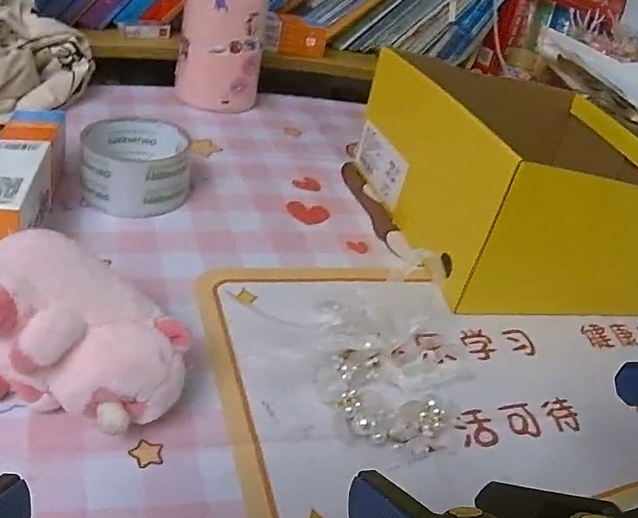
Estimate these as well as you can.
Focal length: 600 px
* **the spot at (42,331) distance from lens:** 22.0 cm
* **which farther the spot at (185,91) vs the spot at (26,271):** The spot at (185,91)
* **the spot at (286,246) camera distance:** 42.1 cm
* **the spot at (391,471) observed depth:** 28.3 cm
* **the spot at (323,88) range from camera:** 75.1 cm
